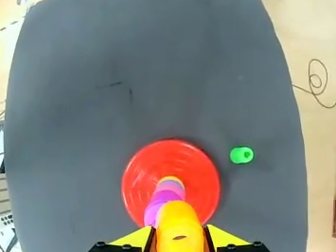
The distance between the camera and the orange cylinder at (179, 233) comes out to 9.6 centimetres.
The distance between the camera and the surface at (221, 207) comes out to 33.0 centimetres.
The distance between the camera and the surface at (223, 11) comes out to 39.7 centimetres.
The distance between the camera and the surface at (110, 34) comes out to 40.3 centimetres.
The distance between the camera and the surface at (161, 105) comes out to 36.8 centimetres.
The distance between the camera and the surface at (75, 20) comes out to 42.0 centimetres.
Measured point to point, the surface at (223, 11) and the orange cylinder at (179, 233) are 45.8 centimetres apart.
